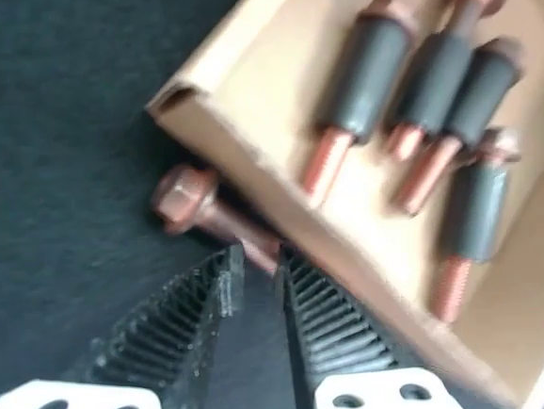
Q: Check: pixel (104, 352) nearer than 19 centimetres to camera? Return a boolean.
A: true
